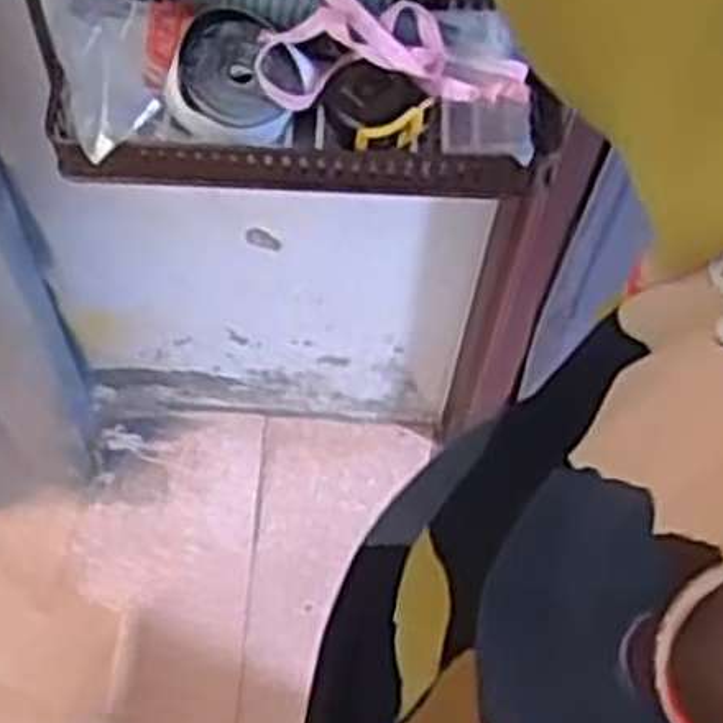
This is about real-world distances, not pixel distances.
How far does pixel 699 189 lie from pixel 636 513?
0.077 m

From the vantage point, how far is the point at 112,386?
1.478m

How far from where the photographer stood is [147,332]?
1361 millimetres

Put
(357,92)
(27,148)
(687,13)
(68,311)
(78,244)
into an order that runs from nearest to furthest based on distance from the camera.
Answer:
(687,13), (357,92), (27,148), (78,244), (68,311)

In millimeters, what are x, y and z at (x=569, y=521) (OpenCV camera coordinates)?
(50, 38, 279)

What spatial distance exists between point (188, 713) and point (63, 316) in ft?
1.629

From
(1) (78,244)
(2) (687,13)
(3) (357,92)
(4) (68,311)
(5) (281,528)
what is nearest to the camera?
(2) (687,13)

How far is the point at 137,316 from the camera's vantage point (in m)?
1.323

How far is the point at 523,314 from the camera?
1282 millimetres

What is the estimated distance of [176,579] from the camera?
1449 mm

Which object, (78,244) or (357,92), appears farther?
(78,244)

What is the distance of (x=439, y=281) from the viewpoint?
1238 mm

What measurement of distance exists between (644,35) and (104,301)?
1085 millimetres

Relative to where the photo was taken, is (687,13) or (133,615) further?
(133,615)

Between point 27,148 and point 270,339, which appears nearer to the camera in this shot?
point 27,148

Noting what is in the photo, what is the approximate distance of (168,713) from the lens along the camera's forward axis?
1.385m

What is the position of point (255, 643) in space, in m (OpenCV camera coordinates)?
(-0.130, 0.345, 1.426)

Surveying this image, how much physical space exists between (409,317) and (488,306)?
0.091m

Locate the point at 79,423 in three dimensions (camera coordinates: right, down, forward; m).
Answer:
(-0.363, 0.079, 1.475)

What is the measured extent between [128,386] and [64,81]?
738mm

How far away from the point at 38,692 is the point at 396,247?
0.681m

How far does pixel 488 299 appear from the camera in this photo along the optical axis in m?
1.271

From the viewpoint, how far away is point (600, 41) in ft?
0.898
